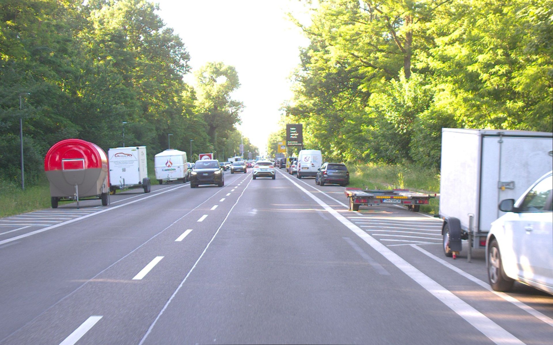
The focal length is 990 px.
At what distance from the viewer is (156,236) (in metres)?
19.9

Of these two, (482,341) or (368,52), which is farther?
(368,52)

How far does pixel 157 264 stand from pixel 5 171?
41.4 m

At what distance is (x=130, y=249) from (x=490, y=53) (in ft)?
86.4

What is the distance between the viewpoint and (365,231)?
21431 millimetres

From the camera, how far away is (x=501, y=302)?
428 inches

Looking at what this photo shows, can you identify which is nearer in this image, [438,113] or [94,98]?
[438,113]

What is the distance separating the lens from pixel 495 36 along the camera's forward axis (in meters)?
39.2

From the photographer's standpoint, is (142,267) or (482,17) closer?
(142,267)

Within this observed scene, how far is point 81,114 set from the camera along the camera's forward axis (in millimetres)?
70769

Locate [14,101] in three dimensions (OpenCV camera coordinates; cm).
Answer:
(-1147, -297, 4358)

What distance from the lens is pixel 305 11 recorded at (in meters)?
71.1

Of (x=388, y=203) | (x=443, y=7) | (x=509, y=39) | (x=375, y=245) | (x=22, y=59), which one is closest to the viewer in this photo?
(x=375, y=245)

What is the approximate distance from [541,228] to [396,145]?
230ft

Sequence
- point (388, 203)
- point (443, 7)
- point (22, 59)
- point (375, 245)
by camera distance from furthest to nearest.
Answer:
1. point (443, 7)
2. point (22, 59)
3. point (388, 203)
4. point (375, 245)

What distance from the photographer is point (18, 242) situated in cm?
1961

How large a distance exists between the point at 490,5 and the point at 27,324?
124 feet

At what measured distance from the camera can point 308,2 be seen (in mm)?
71177

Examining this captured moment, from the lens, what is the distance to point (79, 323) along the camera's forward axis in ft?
30.4

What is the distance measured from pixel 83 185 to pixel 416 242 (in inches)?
753

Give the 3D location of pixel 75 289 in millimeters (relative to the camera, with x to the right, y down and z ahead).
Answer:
(-2402, 1443, 11914)

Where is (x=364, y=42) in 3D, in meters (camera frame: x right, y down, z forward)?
(6.93, -9.66, 75.96)

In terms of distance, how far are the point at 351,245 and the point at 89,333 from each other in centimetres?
960
